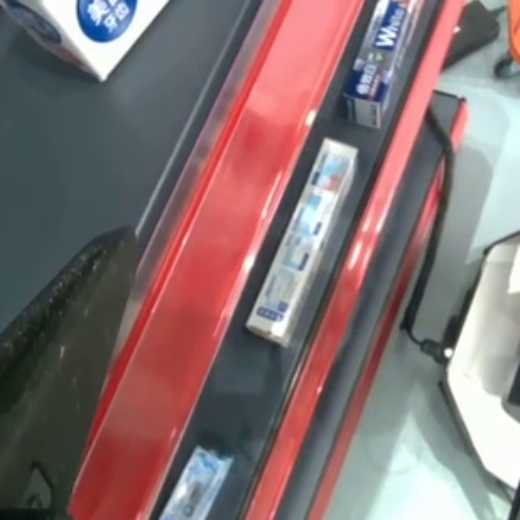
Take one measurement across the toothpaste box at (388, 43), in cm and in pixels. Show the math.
Actual size ~ 4.6 cm
Opposite edges: (366, 36), (404, 49)
Apparent size = sqrt((404 - 366)**2 + (49 - 36)**2) = 40 px
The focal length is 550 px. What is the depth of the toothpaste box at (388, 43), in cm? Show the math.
Distance from the camera = focal length * actual size / apparent size = 550 * 4.6 / 40 = 63.2 cm
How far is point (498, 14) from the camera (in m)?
1.193
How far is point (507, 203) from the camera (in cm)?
110.6
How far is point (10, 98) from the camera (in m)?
0.212
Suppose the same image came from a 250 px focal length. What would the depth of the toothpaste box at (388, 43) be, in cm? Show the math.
Distance from the camera = focal length * actual size / apparent size = 250 * 4.6 / 40 = 28.8 cm
